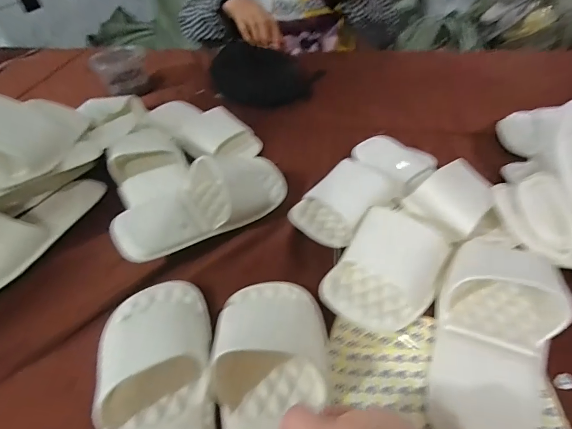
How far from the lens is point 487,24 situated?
6.390 feet

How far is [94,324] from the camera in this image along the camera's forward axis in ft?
1.27

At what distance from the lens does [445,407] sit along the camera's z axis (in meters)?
0.29

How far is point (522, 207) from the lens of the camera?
0.38 metres

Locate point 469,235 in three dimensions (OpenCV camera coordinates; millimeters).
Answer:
(202, 24, 387)

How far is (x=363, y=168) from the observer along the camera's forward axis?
0.45m

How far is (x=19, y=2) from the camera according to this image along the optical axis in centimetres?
154.5

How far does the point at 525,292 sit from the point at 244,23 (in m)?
0.70

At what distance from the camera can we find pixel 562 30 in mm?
1701

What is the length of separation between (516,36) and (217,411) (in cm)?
223.7

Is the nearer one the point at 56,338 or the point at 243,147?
the point at 56,338

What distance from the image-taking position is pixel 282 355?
321mm

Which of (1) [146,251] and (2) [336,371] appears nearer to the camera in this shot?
(2) [336,371]

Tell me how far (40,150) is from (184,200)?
18.5cm

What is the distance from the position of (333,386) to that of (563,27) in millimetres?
2180

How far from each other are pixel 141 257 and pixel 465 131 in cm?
55.7

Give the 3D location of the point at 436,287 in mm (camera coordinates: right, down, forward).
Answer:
(158, 76, 369)

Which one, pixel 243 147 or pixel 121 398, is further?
pixel 243 147

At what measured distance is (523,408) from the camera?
275 millimetres

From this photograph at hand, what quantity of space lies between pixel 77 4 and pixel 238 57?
5.085ft

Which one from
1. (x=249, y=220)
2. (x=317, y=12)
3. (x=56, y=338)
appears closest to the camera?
(x=56, y=338)

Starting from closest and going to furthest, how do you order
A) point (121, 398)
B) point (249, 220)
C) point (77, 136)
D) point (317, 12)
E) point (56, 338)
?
1. point (121, 398)
2. point (56, 338)
3. point (249, 220)
4. point (77, 136)
5. point (317, 12)

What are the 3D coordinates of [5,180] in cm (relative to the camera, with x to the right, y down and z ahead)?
(-30.5, -3.6, 39.9)
